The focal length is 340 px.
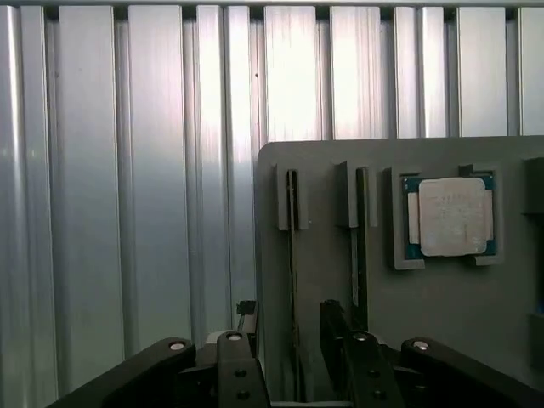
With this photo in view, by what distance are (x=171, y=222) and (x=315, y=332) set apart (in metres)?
0.107

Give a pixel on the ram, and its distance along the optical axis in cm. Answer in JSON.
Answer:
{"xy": [294, 255], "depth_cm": 18.7}

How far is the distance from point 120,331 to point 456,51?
0.266m

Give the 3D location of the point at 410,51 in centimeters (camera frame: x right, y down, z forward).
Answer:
(8.6, -9.7, 20.5)

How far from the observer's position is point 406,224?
18.6 centimetres

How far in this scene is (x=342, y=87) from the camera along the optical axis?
202 millimetres

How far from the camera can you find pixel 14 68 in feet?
0.635

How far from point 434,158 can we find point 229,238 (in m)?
0.131

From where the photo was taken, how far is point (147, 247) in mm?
196

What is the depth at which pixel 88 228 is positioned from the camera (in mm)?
195

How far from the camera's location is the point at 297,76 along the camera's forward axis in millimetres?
201

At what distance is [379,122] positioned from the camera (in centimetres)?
20.3

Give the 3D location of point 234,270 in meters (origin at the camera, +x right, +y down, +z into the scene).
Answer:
(-0.022, 0.037, 0.199)

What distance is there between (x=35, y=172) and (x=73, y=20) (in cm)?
9.2

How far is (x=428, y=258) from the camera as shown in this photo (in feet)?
0.647
